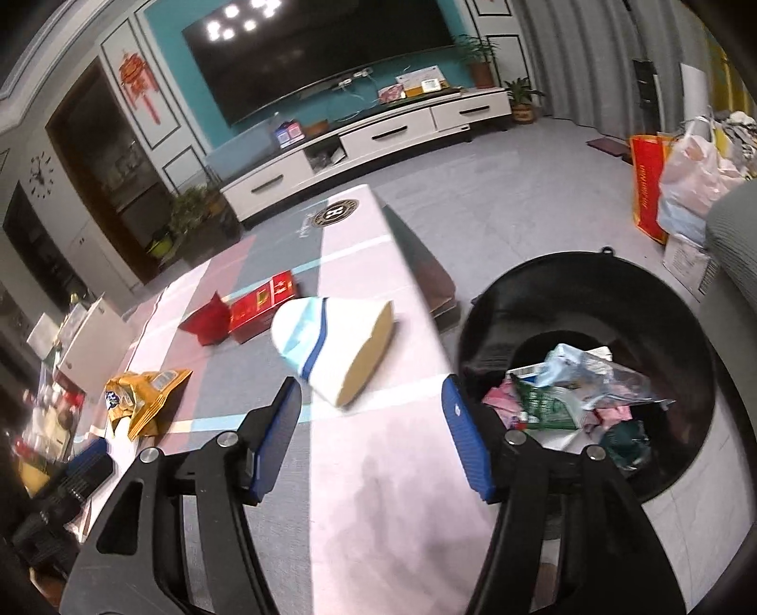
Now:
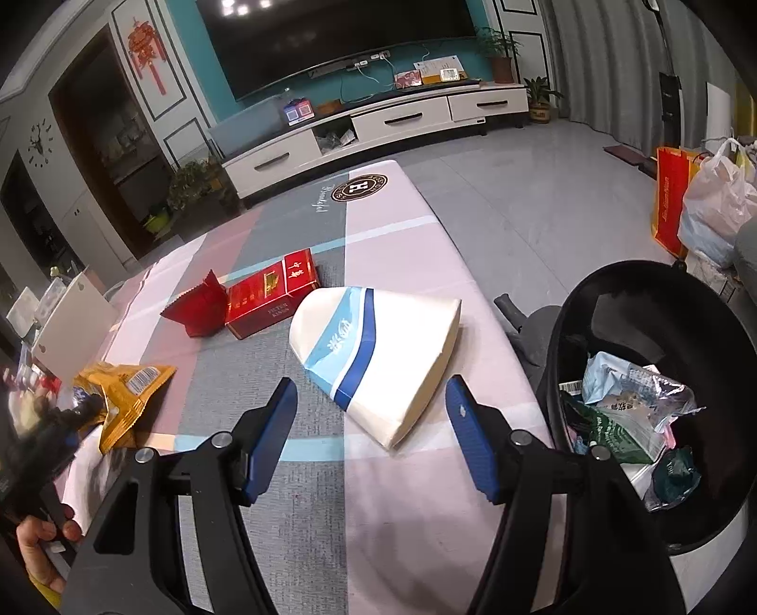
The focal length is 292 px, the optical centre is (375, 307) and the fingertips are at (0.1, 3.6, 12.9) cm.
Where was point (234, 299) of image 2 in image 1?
[235, 313]
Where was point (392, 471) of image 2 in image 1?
[344, 426]
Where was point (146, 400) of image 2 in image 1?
[167, 394]
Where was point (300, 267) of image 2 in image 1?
[284, 285]
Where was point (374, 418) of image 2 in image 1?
[325, 385]
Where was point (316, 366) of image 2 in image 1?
[289, 353]
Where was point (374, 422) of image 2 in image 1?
[326, 389]
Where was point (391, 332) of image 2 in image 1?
[337, 327]
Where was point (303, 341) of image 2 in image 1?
[280, 337]
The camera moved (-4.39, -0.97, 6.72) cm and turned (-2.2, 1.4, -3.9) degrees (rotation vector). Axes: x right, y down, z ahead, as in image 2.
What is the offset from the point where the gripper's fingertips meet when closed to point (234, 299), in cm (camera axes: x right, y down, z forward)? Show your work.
Match in image 1: (235, 313)
Lens distortion: small
Corrected for the turn = (235, 313) rotated by (2.2, -1.4, 3.9) degrees = (226, 292)
Disparity in x = 226 − 234 = -8 px, too small to triangulate
Depth by eye ≈ 24.8 cm
Right of the camera ≈ -13.1 cm
Down from the camera ≈ -0.7 cm
Offset = (right, down, depth) − fingertips = (-13.1, -0.7, 24.8) − (0.1, 3.6, 12.9) = (-13.2, -4.3, 11.9) cm
If I closed now, would that point be between the fingertips? no
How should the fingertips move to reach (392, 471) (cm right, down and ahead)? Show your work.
Match in image 1: (344, 426)
Lens distortion: too large to triangulate
Depth by eye ≈ 13.9 cm
Right of the camera ≈ 0.9 cm
Down from the camera ≈ 8.9 cm
Offset = (right, down, depth) − fingertips = (0.9, 8.9, 13.9) − (0.1, 3.6, 12.9) = (0.8, 5.3, 1.0) cm
If I closed now, would that point be between the fingertips? no
